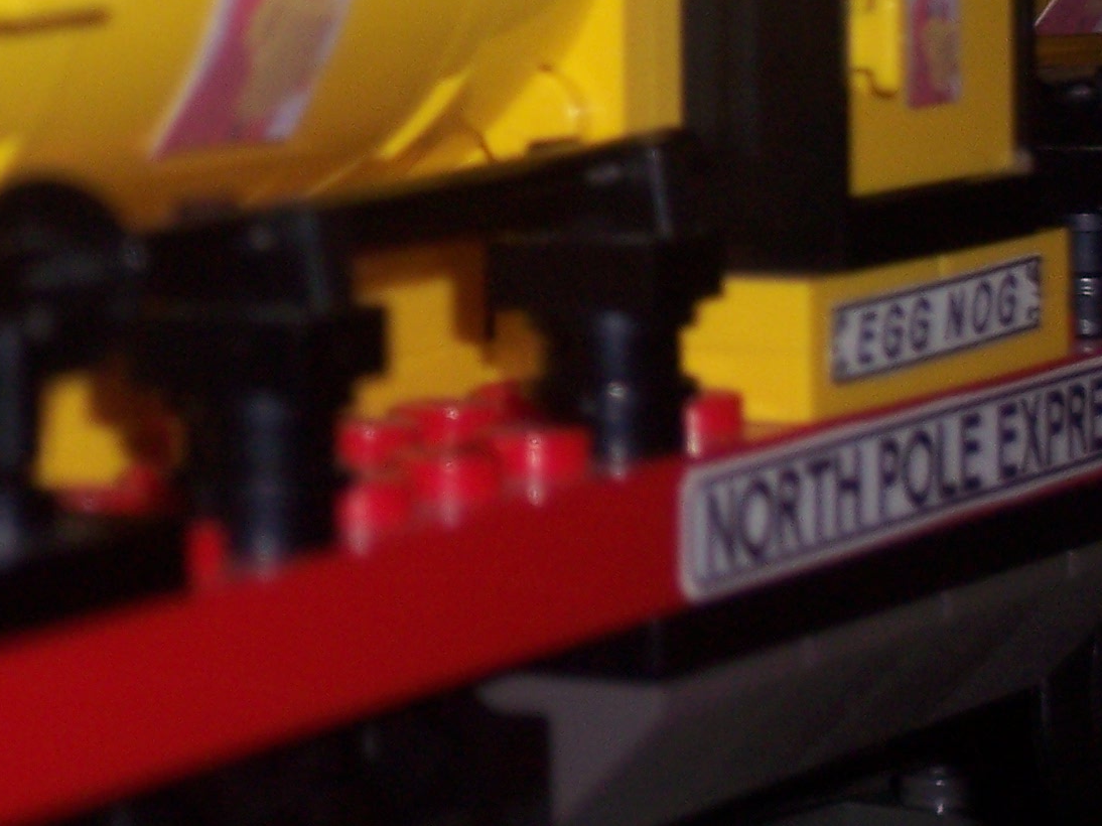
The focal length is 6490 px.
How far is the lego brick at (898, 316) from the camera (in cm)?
31.3
